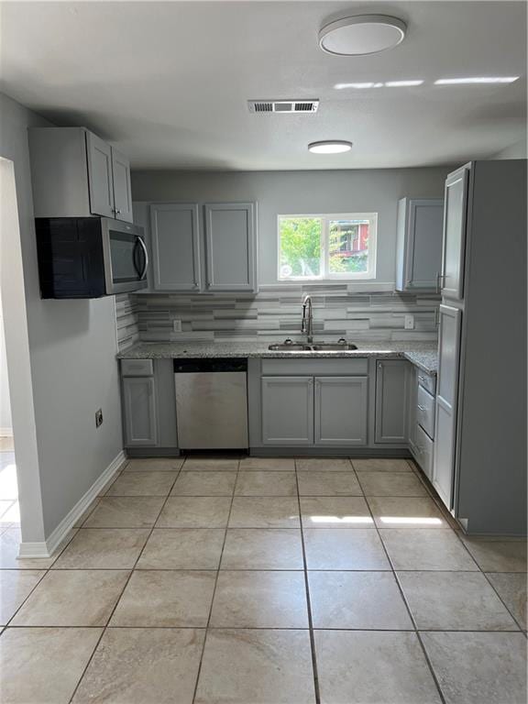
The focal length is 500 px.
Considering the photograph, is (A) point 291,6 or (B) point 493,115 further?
(B) point 493,115

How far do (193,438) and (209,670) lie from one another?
2.21 metres

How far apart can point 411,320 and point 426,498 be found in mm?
1706

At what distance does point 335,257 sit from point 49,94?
105 inches

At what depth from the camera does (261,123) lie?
9.27 ft

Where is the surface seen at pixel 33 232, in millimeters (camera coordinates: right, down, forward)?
(-1196, -620, 2580)

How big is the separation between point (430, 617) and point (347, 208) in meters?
3.20

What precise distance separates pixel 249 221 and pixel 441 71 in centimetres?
214

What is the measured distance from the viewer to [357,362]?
3885mm

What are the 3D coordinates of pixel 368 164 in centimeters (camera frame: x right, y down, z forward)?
(84, -152, 403)

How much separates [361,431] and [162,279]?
205 cm

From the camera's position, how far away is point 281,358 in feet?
12.8

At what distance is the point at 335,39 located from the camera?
177 centimetres

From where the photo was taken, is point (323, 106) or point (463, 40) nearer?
point (463, 40)

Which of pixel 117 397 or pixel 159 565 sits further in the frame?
pixel 117 397

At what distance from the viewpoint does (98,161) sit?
2812mm

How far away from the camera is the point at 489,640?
6.67 feet

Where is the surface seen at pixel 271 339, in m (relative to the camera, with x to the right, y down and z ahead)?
(0.07, -0.11, 4.49)

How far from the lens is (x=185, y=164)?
12.9ft

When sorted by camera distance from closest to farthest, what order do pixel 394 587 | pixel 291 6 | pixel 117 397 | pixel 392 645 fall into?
pixel 291 6 < pixel 392 645 < pixel 394 587 < pixel 117 397

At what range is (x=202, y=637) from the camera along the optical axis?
6.79 feet

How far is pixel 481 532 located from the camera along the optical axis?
2.81 metres

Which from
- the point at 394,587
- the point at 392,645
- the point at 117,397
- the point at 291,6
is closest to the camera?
the point at 291,6
